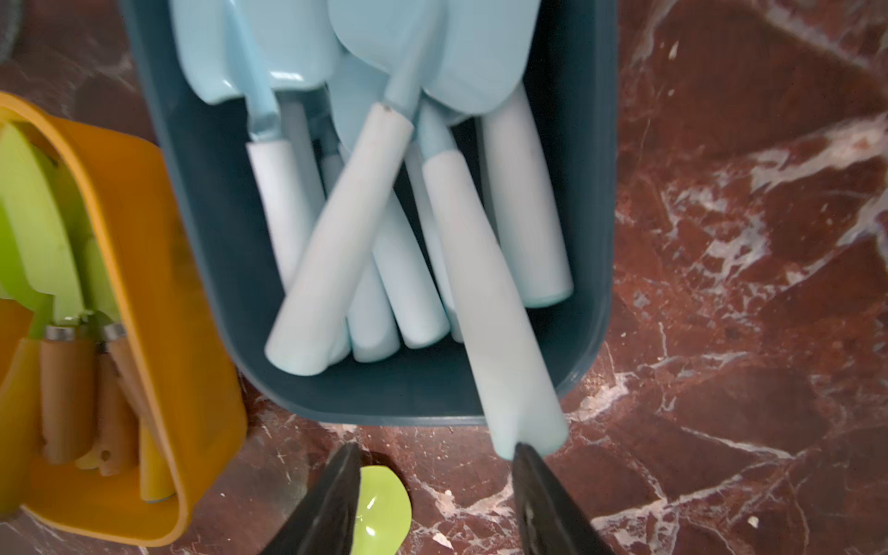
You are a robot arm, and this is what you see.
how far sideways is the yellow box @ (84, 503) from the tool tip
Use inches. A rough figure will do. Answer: My estimate is 10 in to the left.
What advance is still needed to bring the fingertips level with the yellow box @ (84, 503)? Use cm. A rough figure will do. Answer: About 7 cm, forward only.
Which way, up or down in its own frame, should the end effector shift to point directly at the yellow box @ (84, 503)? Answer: Move the gripper down.
